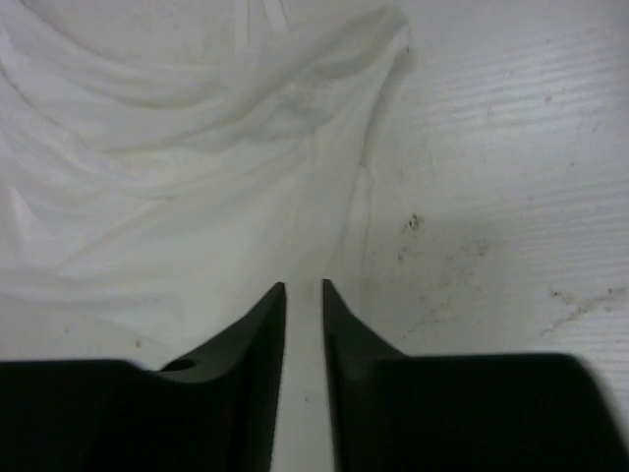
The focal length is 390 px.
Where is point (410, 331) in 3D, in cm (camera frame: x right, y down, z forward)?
(4.7, 4.6, 19.2)

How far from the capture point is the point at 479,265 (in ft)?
0.578

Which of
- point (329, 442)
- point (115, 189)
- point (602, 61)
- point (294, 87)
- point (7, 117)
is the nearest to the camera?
point (602, 61)

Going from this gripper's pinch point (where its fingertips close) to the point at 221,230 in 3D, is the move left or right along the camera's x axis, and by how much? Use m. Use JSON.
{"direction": "left", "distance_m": 0.049}

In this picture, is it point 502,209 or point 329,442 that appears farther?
point 329,442

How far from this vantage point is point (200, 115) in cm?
21.8

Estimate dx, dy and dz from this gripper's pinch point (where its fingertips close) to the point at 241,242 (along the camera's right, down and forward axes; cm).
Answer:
(-3.7, -1.8, 7.0)

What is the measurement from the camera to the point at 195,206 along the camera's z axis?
0.745ft

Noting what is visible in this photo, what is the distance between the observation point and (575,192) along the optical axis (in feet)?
0.521

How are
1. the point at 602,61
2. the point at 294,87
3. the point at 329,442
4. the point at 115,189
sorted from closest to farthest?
1. the point at 602,61
2. the point at 294,87
3. the point at 329,442
4. the point at 115,189

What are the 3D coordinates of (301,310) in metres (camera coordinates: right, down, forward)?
(-0.008, 0.039, 0.212)

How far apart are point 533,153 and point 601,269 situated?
5.6 cm

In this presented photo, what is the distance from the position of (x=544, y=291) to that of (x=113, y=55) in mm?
270

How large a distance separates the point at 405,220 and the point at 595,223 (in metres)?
0.078

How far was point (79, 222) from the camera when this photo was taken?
0.862 ft

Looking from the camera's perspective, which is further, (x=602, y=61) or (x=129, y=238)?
(x=129, y=238)

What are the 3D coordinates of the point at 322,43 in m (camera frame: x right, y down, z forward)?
(0.003, -0.096, 0.188)

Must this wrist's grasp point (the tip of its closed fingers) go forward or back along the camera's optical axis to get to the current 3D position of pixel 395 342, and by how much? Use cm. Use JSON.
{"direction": "forward", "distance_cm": 4.6}

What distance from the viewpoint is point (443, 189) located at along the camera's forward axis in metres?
0.177

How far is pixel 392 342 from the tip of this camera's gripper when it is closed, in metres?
0.072

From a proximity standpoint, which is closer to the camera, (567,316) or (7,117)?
(567,316)

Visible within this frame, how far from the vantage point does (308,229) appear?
0.204 meters

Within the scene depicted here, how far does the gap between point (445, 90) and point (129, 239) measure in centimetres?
20.5

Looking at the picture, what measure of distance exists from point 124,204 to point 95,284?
0.064 m

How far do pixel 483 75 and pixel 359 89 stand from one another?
0.180 ft

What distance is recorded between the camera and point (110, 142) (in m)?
0.243

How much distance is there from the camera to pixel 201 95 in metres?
0.215
